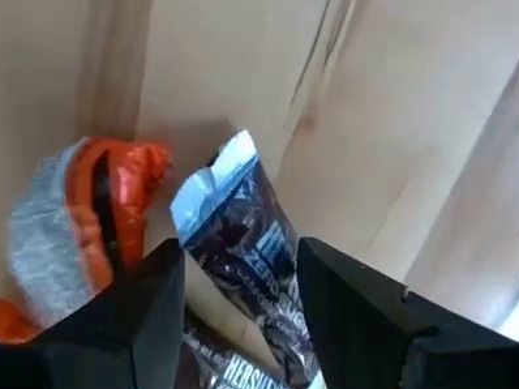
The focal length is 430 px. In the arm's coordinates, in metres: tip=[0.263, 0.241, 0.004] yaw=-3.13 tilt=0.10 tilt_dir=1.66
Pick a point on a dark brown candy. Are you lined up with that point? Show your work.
Dark brown candy: pixel (240, 238)
Going straight down, the gripper lands at: (249, 256)
Gap right in the image ~ -0.003 m
Gap up in the image ~ 0.008 m
Image right, in the arm's axes = (cos(yaw), sin(yaw)) = (cos(-3.13), sin(-3.13)) = (-1.000, -0.012)
Image up, in the arm's axes = (-sin(yaw), cos(yaw)) = (0.012, -1.000)
Move = gap right * image right + gap up * image up = -0.003 * (-1.000, -0.012) + 0.008 * (0.012, -1.000) = (0.003, -0.008) m
New position = tip + move = (0.263, 0.241) + (0.003, -0.008) = (0.266, 0.233) m
Length of the move = sqrt(0.003**2 + (-0.008)**2) = 0.009 m
Lined up (within 0.02 m)? 0.009 < 0.02, so yes
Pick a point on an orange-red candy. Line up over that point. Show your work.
Orange-red candy: pixel (85, 214)
Going straight down, the gripper lands at: (249, 256)
Gap right in the image ~ -0.038 m
Gap up in the image ~ 0.017 m
Image right, in the arm's axes = (cos(yaw), sin(yaw)) = (cos(-3.13), sin(-3.13)) = (-1.000, -0.012)
Image up, in the arm's axes = (-sin(yaw), cos(yaw)) = (0.012, -1.000)
Move = gap right * image right + gap up * image up = -0.038 * (-1.000, -0.012) + 0.017 * (0.012, -1.000) = (0.038, -0.017) m
New position = tip + move = (0.263, 0.241) + (0.038, -0.017) = (0.301, 0.224) m
Length of the move = sqrt(0.038**2 + (-0.017)**2) = 0.042 m
Lined up to begin with (within 0.02 m)? 0.042 >= 0.02, so no
